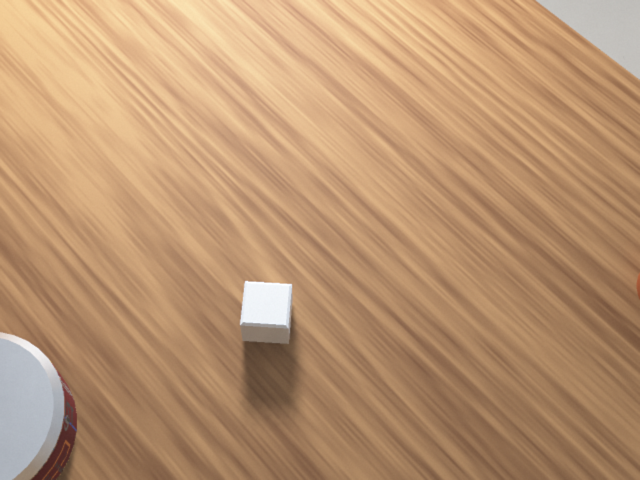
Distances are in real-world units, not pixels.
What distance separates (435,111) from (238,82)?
0.121m

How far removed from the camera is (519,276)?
0.483 meters

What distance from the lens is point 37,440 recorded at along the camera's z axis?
0.401m

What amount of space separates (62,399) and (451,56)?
1.016 feet

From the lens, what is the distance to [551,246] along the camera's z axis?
491 mm

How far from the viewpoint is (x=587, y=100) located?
538mm

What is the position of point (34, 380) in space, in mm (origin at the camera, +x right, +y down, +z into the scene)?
(-134, 66, 414)

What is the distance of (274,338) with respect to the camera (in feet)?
1.493

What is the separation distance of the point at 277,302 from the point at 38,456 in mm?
133

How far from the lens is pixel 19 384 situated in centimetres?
41.3

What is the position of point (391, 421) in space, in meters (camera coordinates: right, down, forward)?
(0.036, 0.091, 0.444)

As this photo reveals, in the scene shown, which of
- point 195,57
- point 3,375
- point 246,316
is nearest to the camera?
point 3,375

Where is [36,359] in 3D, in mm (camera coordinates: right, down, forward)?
(-135, 57, 419)

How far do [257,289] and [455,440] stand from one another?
0.125 metres

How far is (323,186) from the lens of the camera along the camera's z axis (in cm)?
50.7

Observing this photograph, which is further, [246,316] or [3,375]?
[246,316]

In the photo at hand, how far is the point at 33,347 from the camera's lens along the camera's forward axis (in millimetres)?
425

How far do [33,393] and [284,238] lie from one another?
0.513ft

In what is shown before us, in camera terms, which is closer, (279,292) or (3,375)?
(3,375)

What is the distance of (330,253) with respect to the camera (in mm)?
487

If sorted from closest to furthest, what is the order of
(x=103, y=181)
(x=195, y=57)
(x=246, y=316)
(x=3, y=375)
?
(x=3, y=375), (x=246, y=316), (x=103, y=181), (x=195, y=57)
